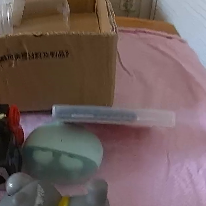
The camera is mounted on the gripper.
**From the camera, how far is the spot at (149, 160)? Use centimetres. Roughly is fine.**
roughly 19 centimetres

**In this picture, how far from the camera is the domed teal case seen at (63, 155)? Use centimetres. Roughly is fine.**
roughly 16 centimetres

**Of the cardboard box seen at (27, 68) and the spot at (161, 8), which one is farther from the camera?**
the spot at (161, 8)

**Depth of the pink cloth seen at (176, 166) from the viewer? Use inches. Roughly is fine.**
roughly 7 inches

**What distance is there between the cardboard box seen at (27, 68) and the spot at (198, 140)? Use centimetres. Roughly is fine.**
roughly 16 centimetres

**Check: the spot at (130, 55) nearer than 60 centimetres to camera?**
yes

